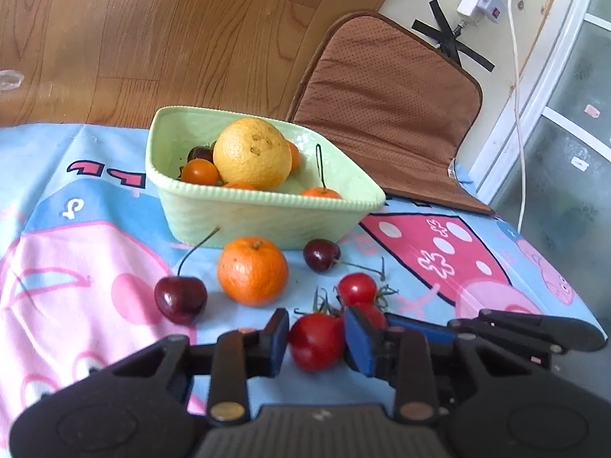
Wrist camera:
Teleop here, how wide is the mandarin so I can set the jaws (centimeters)? Number only.
4.0
Who is nearer to the camera, the mandarin or the brown cushion?
mandarin
Find the depth of the pale green bowl. Report lengths in centimeters. Number only.
19.2
